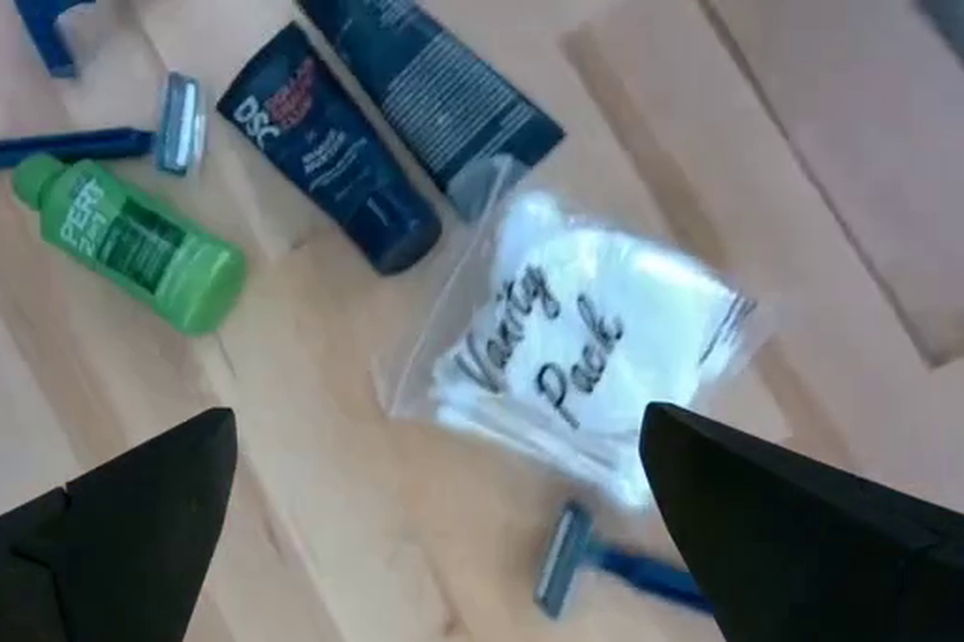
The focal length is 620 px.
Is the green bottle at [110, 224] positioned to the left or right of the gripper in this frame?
Left
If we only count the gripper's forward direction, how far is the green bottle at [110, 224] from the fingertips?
About 12.9 centimetres
